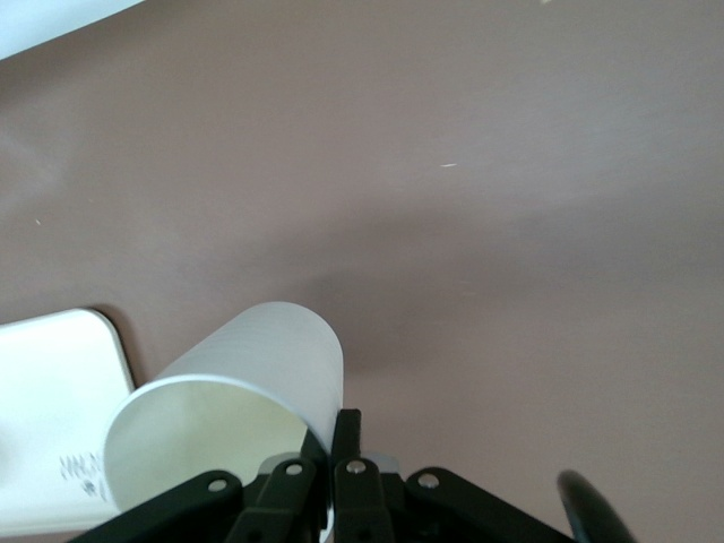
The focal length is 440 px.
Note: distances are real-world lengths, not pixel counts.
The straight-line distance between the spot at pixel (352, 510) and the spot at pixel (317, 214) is 28.2 centimetres.
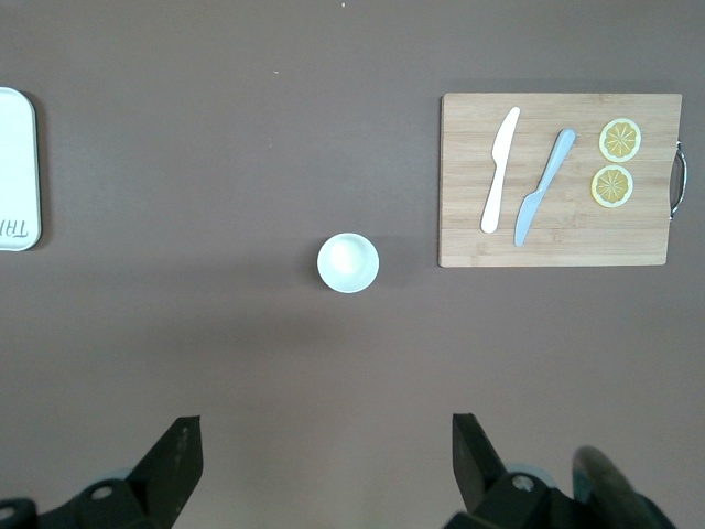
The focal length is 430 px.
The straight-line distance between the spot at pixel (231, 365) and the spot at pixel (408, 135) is 42.3 centimetres.
